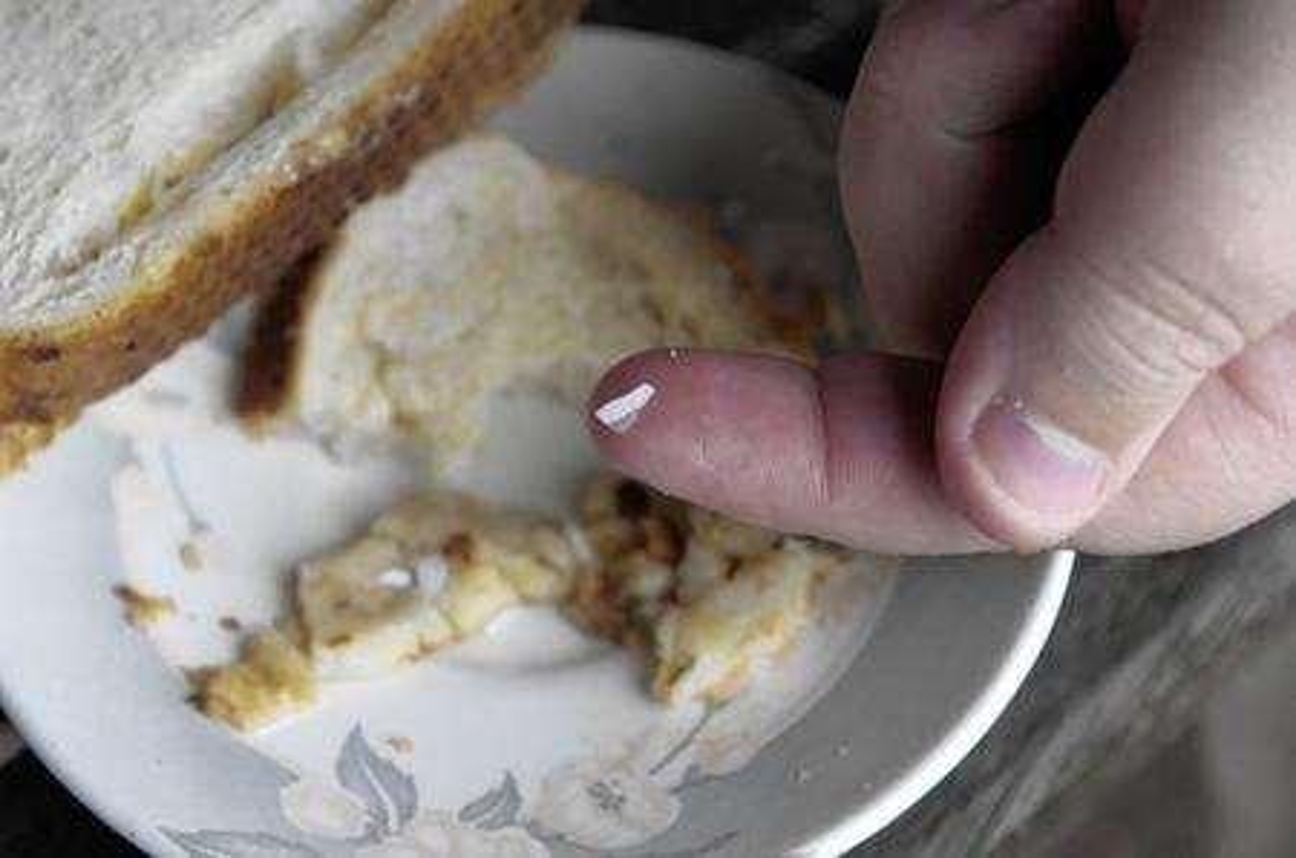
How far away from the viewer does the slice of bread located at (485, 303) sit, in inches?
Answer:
19.8 inches
